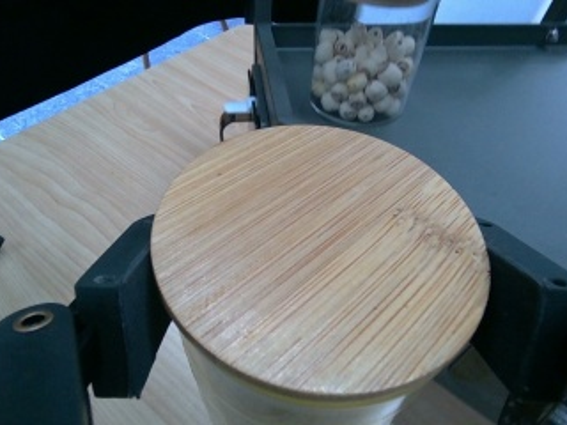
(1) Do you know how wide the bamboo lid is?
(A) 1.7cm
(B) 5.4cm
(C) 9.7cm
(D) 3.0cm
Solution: B
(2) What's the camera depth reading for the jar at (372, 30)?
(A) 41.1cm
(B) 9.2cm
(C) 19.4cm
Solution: C
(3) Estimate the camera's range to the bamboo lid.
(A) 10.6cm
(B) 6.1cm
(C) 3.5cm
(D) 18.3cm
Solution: B
